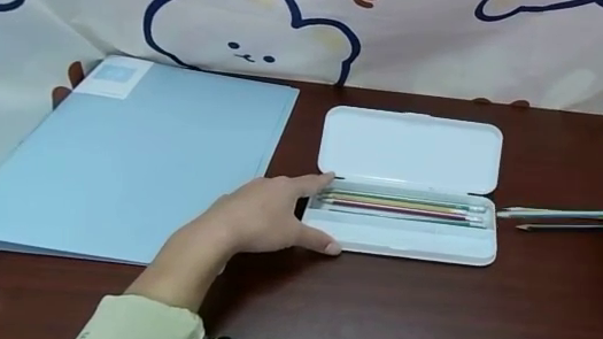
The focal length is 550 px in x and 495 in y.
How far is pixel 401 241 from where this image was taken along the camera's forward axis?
1.827 feet

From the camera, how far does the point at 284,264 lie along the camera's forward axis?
567mm

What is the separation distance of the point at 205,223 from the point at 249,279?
0.348ft

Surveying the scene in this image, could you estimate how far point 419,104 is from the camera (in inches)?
29.75

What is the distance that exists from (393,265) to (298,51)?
1.042 feet

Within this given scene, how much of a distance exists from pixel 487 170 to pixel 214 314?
1.037 ft

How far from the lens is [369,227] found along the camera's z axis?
1.869 feet

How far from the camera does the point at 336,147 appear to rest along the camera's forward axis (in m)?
0.62

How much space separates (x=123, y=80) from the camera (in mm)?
732

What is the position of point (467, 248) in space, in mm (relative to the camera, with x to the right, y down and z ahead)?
(168, 91, 547)

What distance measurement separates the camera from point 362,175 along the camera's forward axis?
0.61 meters

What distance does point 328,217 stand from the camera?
58.1cm

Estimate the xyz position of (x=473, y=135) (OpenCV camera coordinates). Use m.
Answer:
(0.191, -0.042, 0.596)

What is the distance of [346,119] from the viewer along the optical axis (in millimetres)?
619

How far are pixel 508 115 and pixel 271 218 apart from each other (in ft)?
1.36

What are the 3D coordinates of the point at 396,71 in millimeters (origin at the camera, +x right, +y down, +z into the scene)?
(124, -145, 717)

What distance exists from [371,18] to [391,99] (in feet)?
0.56
